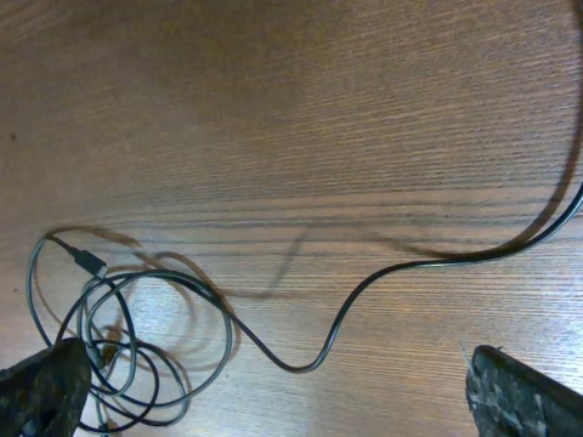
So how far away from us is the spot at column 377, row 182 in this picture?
approximately 20.7 centimeters
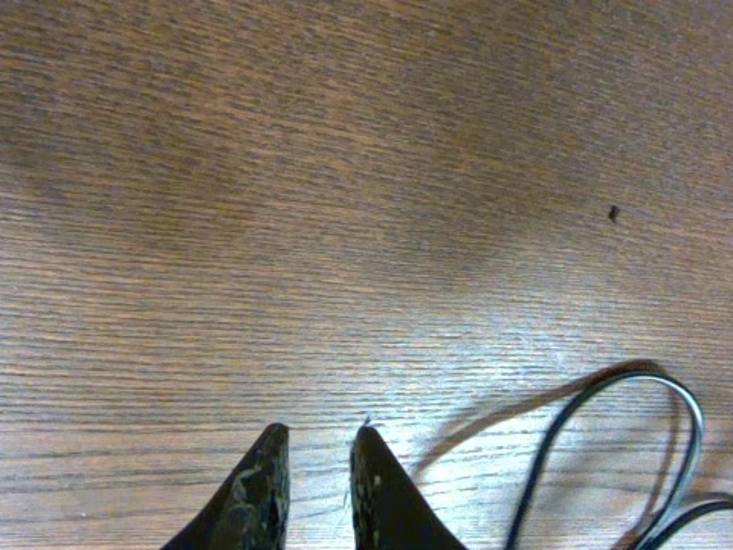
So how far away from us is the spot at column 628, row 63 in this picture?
approximately 13.7 centimeters
